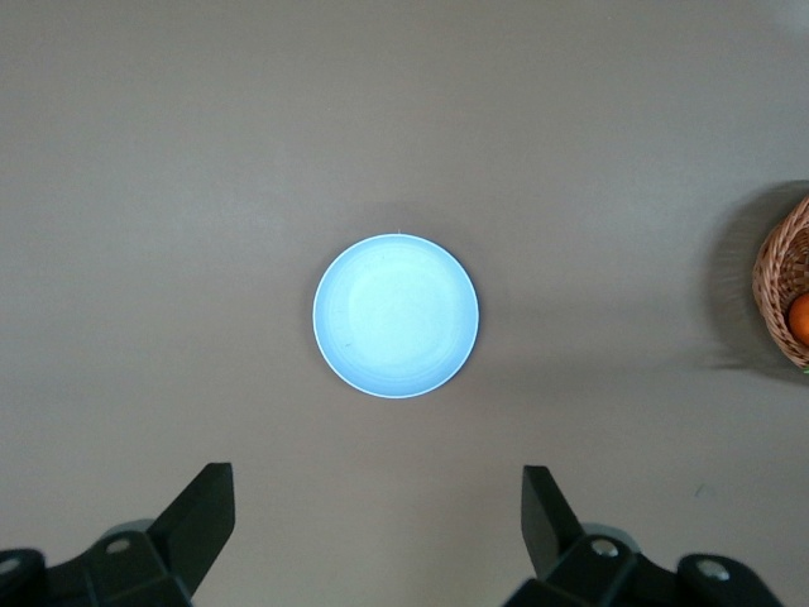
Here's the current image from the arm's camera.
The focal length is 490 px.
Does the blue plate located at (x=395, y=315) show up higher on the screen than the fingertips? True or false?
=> True
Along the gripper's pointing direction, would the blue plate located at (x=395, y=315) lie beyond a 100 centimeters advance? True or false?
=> False
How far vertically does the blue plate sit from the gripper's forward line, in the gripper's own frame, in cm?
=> 1.5 centimeters up
